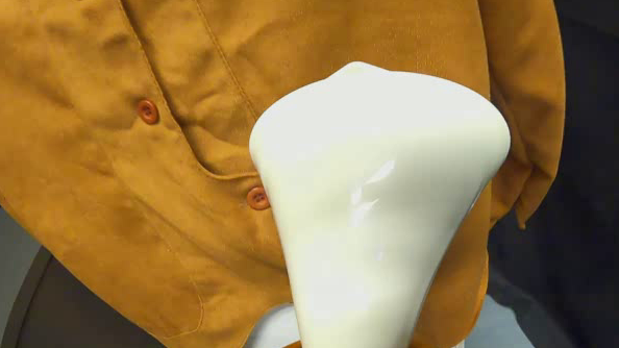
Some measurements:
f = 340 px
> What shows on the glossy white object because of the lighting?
Bright reflected highlights
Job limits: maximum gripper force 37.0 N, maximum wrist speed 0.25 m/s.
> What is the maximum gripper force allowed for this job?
The maximum gripper force is 37.0 N.
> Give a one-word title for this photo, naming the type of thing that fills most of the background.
Clothing
> how far away is the spot at pixel (304, 3) from the camera in this shot
[millimeters] A rough figure will do.
Around 136 millimetres.
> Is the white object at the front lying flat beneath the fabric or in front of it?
In front of it
